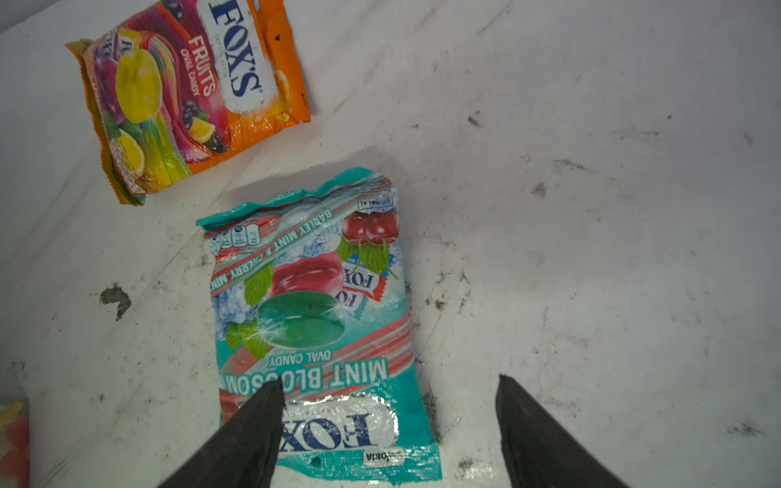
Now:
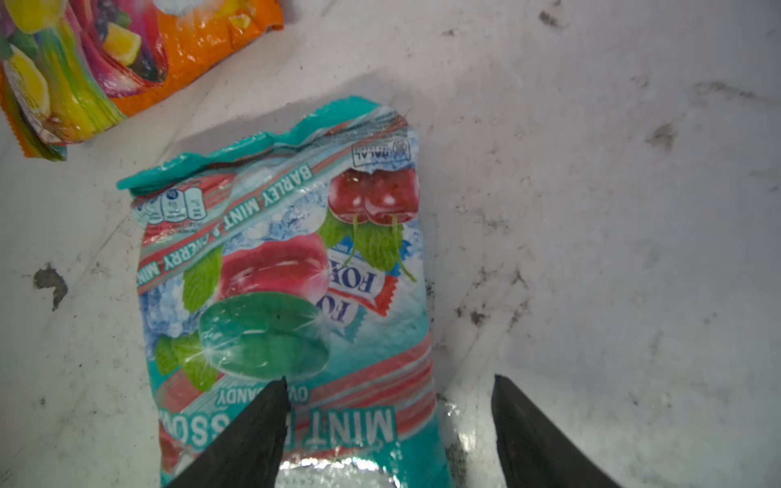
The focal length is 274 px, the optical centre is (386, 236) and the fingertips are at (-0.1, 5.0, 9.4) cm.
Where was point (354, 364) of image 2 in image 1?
[360, 333]
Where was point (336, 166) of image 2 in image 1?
[347, 209]
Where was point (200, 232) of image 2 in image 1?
[256, 253]
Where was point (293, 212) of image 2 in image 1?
[319, 238]
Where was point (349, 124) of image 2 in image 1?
[354, 183]
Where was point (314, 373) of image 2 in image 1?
[334, 341]
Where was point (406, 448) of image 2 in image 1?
[394, 383]
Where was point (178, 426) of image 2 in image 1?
[242, 383]
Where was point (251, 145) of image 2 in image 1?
[291, 196]
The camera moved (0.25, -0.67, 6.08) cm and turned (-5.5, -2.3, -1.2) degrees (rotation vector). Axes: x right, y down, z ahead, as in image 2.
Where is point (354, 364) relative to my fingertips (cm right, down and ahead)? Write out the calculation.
In image 1: (360, 333)
Lens distortion: small
Without the rotation = (360, 333) rotated by (5.5, 2.3, 1.2) degrees = (370, 304)
Parallax in y = 304 − 364 = -60 px
Pixels from centre = 304 − 236 = 68 px
Depth = (focal length × move down − pixels from centre × move ahead) / parallax = (274 × (-0.67) − 68 × 6.08) / (-60) = (-183.58 − 413.44) / (-60) = -597.02 / (-60) = 10.0 cm
Right of the camera ≈ -1.2 cm
Down from the camera ≈ 4.4 cm
Offset = (right, down, depth) − fingertips = (-1.2, 4.4, 10.0) − (-0.1, 5.0, 9.4) = (-1.1, -0.6, 0.6) cm
Between the fingers? maybe
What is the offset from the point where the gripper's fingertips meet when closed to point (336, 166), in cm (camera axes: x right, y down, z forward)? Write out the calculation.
In image 1: (347, 209)
Lens distortion: small
Without the rotation = (347, 209) rotated by (5.5, 2.3, 1.2) degrees = (359, 182)
Parallax in x = 359 − 336 = 23 px
Pixels from centre = 359 − 386 = -27 px
Depth = (focal length × move right − pixels from centre × move ahead) / parallax = (274 × 0.25 − (-27) × 6.08) / 23 = (68.5 − (-164.16)) / 23 = 232.66 / 23 = 10.1 cm
Right of the camera ≈ -1.8 cm
Down from the camera ≈ -2.4 cm
Offset = (right, down, depth) − fingertips = (-1.8, -2.4, 10.1) − (-0.1, 5.0, 9.4) = (-1.7, -7.4, 0.7) cm
Between the fingers? no
